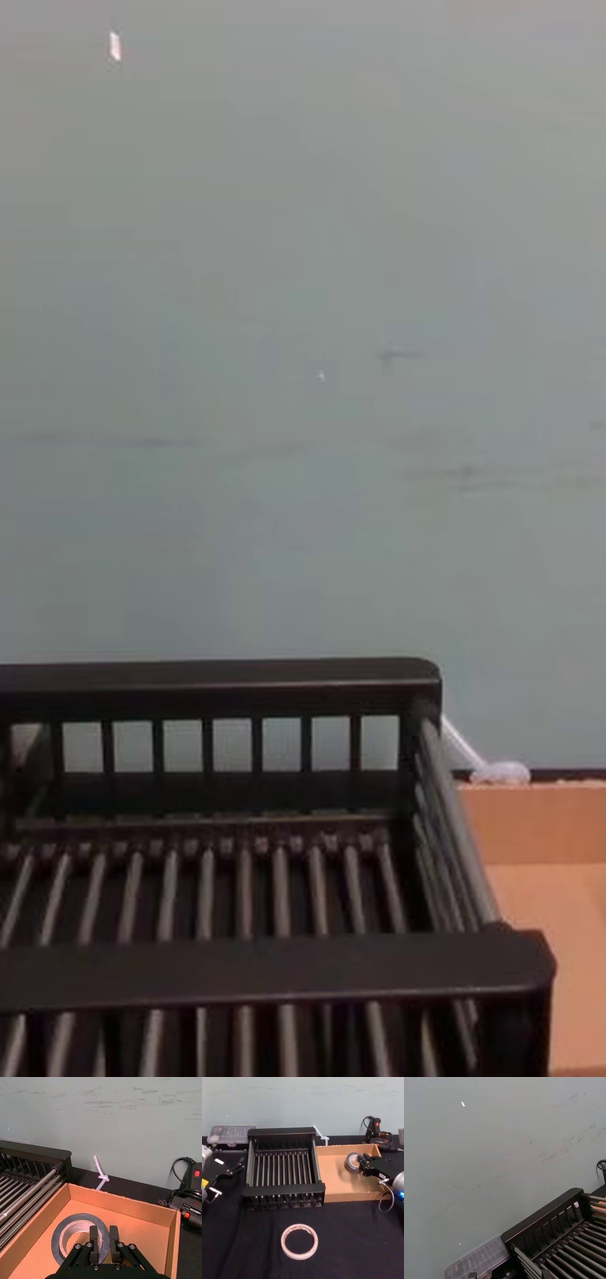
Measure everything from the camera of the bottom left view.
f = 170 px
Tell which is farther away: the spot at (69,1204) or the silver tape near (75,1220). spot at (69,1204)
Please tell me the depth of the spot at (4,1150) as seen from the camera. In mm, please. 360
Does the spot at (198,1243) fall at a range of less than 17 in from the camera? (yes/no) Yes.
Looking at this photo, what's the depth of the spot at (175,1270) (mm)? 181
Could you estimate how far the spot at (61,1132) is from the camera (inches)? 15.8
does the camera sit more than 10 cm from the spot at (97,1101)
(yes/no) Yes.
